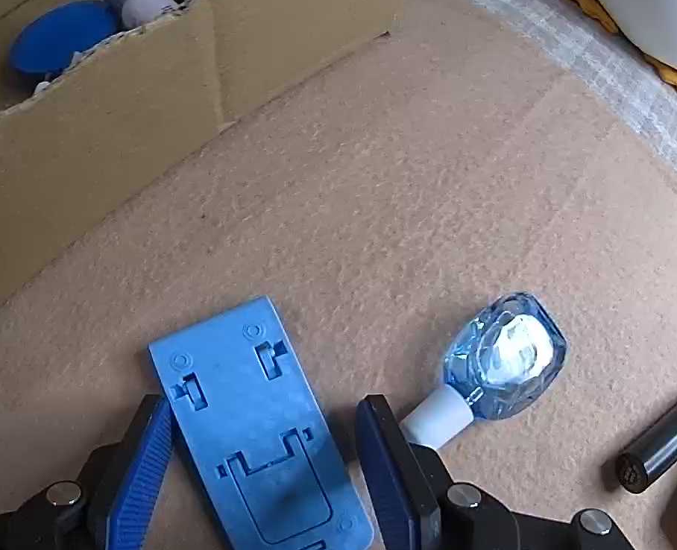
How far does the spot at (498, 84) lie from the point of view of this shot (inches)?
7.1 inches.
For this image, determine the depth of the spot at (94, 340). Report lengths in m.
Maybe 0.123 meters.
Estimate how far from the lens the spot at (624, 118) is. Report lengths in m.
Roughly 0.190 meters from the viewpoint.
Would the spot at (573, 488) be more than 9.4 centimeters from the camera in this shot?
yes
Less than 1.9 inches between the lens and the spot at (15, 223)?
no
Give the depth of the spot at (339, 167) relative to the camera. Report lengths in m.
Estimated at 0.154 meters.
